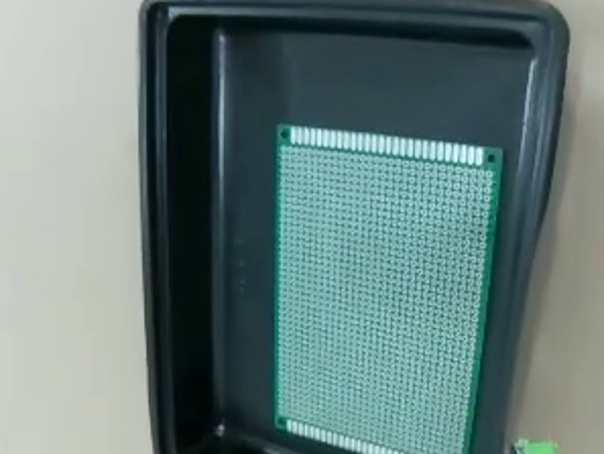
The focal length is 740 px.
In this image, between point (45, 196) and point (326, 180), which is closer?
point (326, 180)

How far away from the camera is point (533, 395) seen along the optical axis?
0.230 m

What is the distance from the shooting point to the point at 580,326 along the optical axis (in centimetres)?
21.8

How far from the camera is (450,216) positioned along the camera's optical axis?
230mm

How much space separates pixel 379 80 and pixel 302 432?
0.137 metres

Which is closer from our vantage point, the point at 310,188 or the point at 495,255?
the point at 495,255

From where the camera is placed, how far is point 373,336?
0.254m

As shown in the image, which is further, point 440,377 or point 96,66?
point 96,66

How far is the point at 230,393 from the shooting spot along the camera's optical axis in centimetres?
29.0

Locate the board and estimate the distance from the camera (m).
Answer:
[389,300], 0.248 m

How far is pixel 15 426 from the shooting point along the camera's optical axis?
379 mm

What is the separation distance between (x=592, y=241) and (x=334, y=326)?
9.7 centimetres

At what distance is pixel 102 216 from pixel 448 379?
0.524 feet

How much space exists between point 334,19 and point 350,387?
131mm

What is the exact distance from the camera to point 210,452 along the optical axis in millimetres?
287

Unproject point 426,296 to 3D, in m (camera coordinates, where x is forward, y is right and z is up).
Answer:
(0.240, 0.041, -0.023)

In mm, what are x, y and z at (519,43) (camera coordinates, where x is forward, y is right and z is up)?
(197, 61, 52)

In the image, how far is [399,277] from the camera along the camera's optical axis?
244 millimetres
